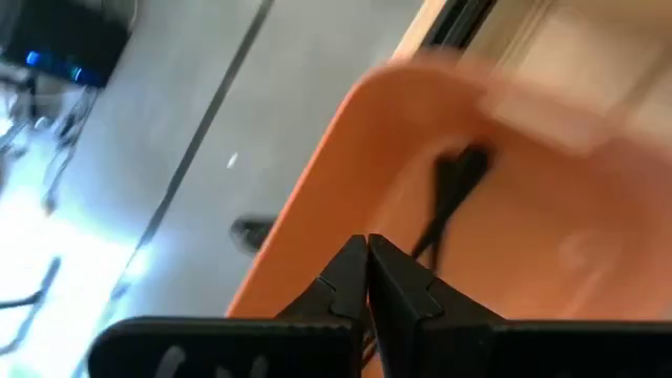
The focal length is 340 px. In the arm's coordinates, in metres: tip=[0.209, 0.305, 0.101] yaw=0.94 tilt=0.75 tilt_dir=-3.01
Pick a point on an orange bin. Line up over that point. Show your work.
Orange bin: at (557, 253)
Where the gripper would land: (457, 250)
Error right in the image ≈ 0.051 m
Error up in the image ≈ -0.001 m
Image right, in the arm's axes = (cos(yaw), sin(yaw)) = (cos(0.94), sin(0.94)) = (0.590, 0.808)
Image up, in the arm's axes = (-sin(yaw), cos(yaw)) = (-0.808, 0.590)
Move = error right × image right + error up × image up = 0.051 × (0.590, 0.808) + (-0.001) × (-0.808, 0.590) = (0.031, 0.041) m
Target = tip + move = (0.209, 0.305) + (0.031, 0.041) = (0.240, 0.346) m
Distance to move = √(0.031² + 0.041²) = 0.051 m
Lined up to begin with (within 0.02 m)? 0.051 ≥ 0.02, so no
